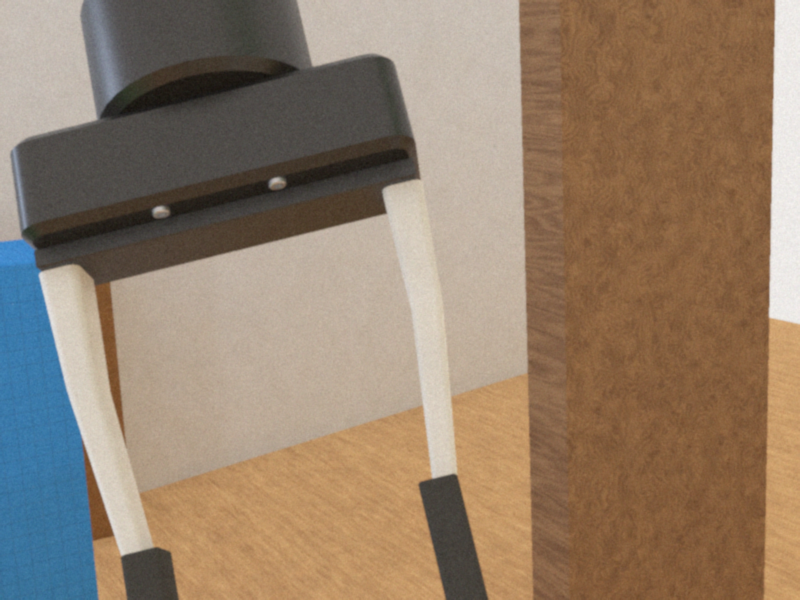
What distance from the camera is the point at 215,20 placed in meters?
0.325

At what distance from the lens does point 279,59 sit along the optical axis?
331 mm

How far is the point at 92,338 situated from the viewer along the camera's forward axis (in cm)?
32.8

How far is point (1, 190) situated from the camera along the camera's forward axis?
3106 mm

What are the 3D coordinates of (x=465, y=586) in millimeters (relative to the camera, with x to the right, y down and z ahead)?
(17, 74, 297)

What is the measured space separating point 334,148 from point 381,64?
3.0 cm

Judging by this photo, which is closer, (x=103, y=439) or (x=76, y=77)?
(x=103, y=439)

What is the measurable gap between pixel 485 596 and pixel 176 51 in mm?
171

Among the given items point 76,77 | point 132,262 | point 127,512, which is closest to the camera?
point 127,512

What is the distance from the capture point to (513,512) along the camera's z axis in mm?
3222

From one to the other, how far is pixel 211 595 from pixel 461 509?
2622mm

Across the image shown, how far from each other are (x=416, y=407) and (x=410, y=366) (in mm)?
162

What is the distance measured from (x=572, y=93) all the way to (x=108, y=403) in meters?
1.741

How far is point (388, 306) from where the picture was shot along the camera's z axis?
4104 millimetres

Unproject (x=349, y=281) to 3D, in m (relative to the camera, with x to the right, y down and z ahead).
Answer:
(-0.175, -0.064, 3.968)

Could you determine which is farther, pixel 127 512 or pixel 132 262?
pixel 132 262

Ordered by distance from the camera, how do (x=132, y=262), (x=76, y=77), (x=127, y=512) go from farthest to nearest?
1. (x=76, y=77)
2. (x=132, y=262)
3. (x=127, y=512)

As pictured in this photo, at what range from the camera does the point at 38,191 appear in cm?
32.4

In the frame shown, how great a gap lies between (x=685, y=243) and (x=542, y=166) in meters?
0.335

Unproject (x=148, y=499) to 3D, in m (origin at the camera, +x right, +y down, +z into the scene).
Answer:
(-0.757, 0.600, 3.451)

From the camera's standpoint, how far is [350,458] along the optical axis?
12.241 ft

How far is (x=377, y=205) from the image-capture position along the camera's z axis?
343 millimetres
